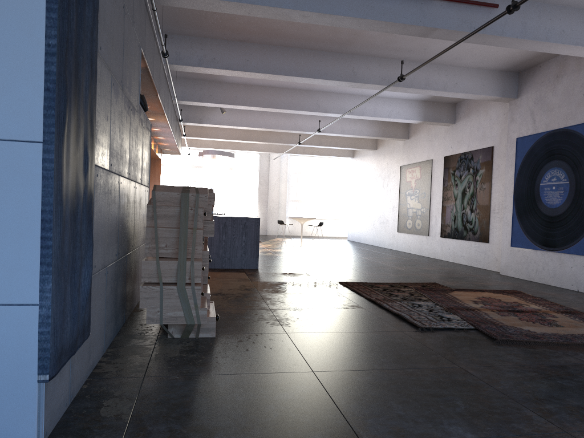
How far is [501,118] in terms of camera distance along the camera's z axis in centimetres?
1075

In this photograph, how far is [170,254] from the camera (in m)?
4.24

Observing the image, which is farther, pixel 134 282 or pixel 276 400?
pixel 134 282

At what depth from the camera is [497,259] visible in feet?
35.2

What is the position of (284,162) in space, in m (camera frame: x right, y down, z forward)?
(-1.35, -3.10, 23.29)

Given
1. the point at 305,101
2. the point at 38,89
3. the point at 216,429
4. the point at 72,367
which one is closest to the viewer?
the point at 38,89

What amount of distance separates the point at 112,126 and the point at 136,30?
5.33 feet

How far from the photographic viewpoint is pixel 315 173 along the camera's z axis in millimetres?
23913

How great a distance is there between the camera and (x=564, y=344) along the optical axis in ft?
14.8

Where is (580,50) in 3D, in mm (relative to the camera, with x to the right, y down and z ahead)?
(3681, -2474, 6957)

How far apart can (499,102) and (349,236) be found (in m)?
11.3

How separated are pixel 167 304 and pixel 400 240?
12.6 m

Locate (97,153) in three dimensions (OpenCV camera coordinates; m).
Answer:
(-1.38, -0.49, 3.22)

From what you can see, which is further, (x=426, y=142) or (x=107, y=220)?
(x=426, y=142)

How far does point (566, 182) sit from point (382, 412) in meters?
7.05

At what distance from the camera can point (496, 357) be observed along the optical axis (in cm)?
398

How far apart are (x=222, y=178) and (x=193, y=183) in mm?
1279

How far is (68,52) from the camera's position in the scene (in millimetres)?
2348

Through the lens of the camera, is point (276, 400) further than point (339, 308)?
No

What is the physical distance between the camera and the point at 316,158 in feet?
78.4

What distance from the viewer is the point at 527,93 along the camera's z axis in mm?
9526

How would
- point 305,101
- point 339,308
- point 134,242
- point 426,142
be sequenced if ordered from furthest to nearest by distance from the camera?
point 426,142 → point 305,101 → point 339,308 → point 134,242

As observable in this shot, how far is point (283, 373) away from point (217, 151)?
1189cm
